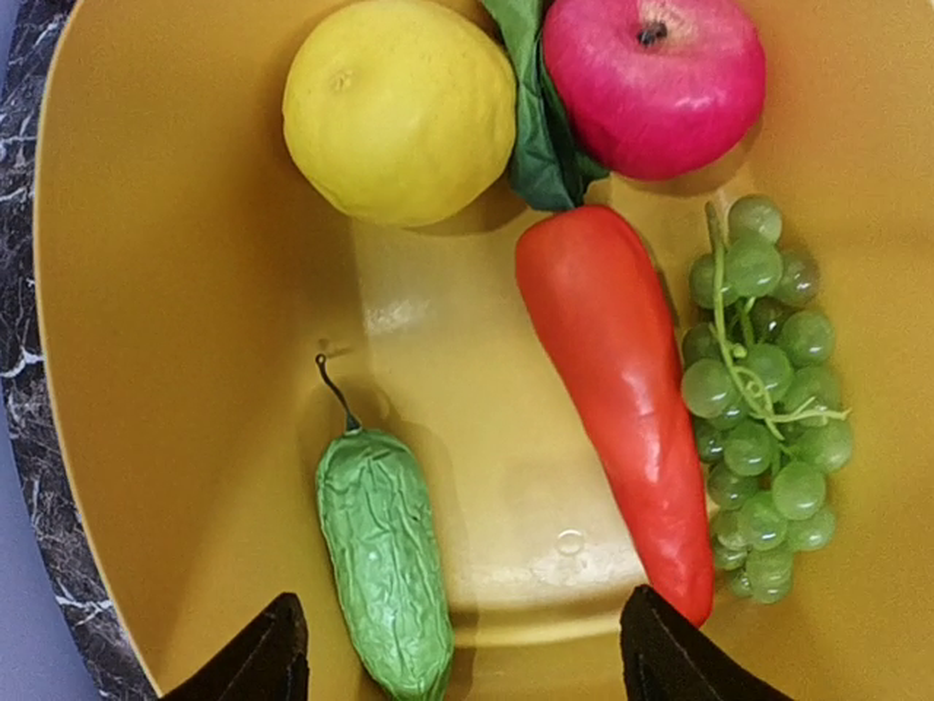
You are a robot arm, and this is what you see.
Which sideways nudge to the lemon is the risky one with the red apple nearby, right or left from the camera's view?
Right.
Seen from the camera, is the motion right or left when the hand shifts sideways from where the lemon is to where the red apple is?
Right.
